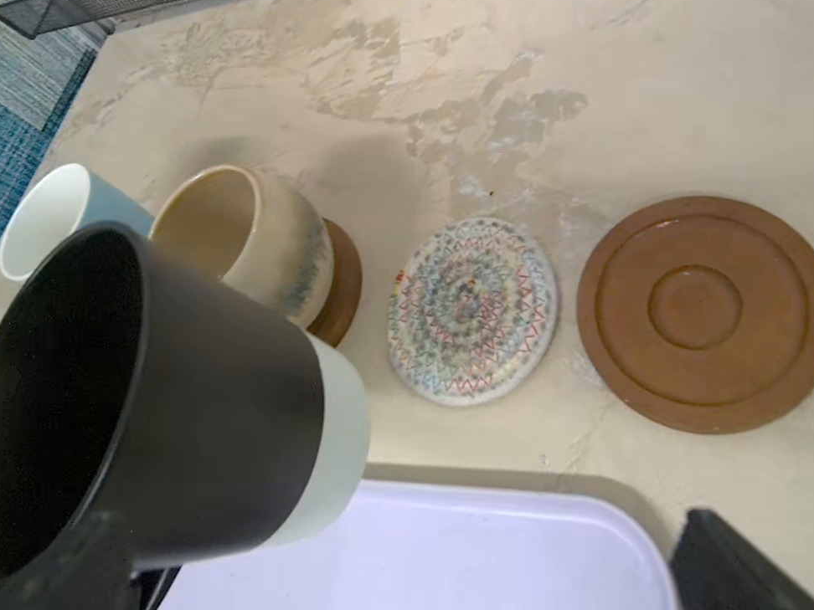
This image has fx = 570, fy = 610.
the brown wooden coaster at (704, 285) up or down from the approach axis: Down.
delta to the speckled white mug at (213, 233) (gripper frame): 4.9 inches to the left / 3.0 inches down / 10.4 inches forward.
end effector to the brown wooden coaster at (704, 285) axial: 6.9 inches.
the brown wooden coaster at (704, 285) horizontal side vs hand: Right.
